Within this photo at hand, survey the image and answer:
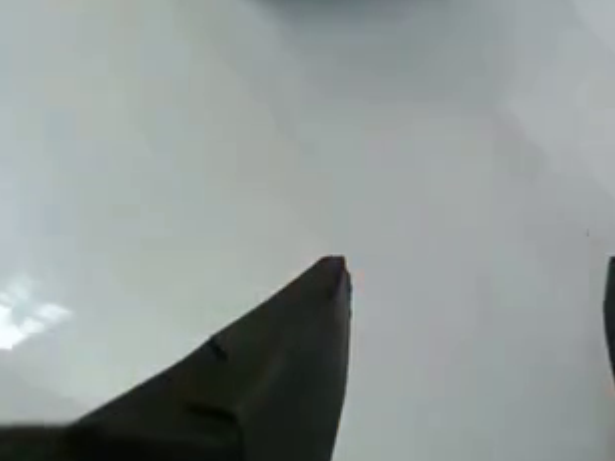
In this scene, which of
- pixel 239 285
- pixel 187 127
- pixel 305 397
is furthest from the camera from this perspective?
pixel 239 285

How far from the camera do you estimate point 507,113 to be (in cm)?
22.3

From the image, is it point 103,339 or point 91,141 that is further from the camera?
point 103,339

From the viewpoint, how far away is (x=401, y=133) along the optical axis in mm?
233

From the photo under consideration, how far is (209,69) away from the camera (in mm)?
235

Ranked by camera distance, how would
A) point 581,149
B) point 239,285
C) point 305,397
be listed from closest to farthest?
point 305,397
point 581,149
point 239,285

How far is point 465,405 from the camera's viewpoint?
0.884 ft

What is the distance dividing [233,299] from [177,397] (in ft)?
0.666

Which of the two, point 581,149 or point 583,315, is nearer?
point 581,149

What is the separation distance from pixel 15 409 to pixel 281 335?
0.260 m

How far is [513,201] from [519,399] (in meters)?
0.087

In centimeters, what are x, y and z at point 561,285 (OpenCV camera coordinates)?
(9.8, 2.2, 24.2)

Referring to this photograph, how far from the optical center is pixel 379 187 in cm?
24.2

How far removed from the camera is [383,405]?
275mm

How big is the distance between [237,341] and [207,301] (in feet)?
0.641

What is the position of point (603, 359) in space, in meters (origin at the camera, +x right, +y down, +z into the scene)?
(0.119, 0.053, 0.252)

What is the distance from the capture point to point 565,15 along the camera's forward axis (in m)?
0.207

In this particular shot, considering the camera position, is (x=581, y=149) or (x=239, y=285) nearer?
(x=581, y=149)

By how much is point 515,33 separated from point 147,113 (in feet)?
0.437

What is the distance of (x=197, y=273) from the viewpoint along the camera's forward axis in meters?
0.265

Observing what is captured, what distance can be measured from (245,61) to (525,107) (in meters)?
0.100

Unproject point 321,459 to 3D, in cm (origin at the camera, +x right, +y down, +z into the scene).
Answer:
(0.2, 3.0, 8.8)

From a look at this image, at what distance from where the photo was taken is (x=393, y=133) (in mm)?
233
